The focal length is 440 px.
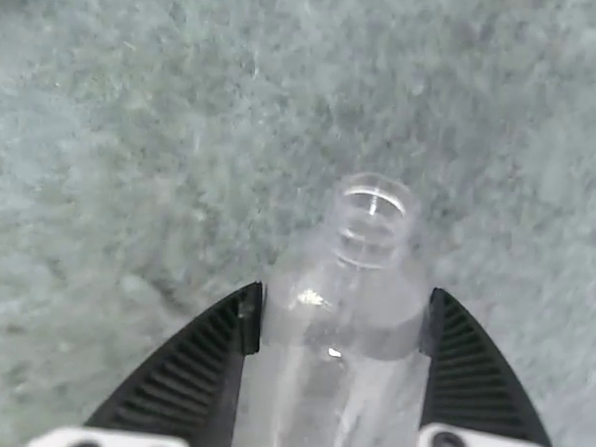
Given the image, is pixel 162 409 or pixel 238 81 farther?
pixel 238 81

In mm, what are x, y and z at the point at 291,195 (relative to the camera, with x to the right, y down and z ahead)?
(-2, -10, 160)

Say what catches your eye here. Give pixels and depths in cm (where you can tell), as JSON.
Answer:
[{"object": "clear bottle", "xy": [369, 232]}, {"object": "grey carpet", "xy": [135, 110], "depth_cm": 14.9}]

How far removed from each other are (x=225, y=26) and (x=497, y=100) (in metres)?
0.098

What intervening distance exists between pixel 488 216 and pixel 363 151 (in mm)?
56

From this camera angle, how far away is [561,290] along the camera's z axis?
7.02 inches

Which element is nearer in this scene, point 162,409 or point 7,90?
point 162,409

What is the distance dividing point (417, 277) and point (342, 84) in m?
0.079

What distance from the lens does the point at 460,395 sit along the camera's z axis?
0.089 metres

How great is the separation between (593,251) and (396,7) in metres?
0.123

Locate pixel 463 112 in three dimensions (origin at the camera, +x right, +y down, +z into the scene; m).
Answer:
(0.059, -0.040, 0.158)

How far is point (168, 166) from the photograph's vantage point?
0.154m

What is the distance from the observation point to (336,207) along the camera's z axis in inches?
6.21

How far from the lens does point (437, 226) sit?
0.549 feet

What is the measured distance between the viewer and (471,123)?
0.524ft

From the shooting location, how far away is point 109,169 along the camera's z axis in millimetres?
153

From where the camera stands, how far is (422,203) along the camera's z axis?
165 millimetres
